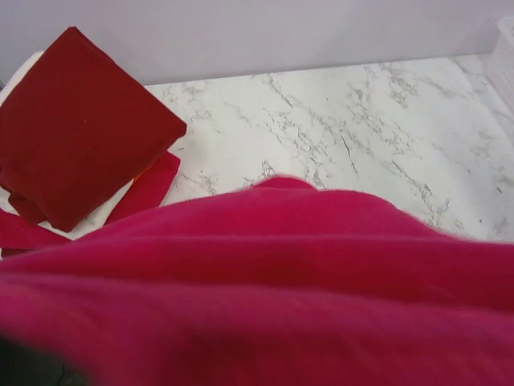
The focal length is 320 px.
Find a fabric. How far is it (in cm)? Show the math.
Position in the image: (83, 129)
Edges: (14, 207), (128, 76)
Apparent span = √((128 − 14)² + (207 − 76)²) = 174 px
Physical span ≈ 21.4 cm
Depth = focal length × physical span ÷ apparent span = 320 × 21.4 ÷ 174 = 39.4 cm
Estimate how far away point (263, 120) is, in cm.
59.6
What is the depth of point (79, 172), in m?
0.369
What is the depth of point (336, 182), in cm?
53.4
